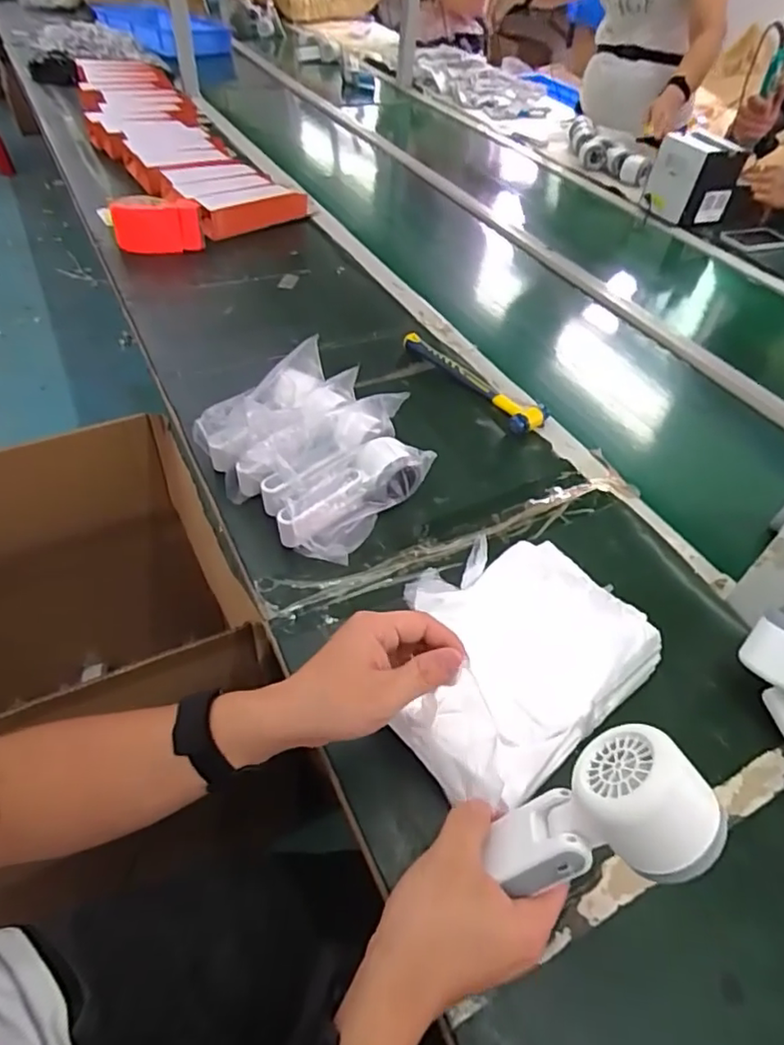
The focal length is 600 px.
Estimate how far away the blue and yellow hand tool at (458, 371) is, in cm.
81.7
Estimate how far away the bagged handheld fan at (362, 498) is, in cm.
62.9
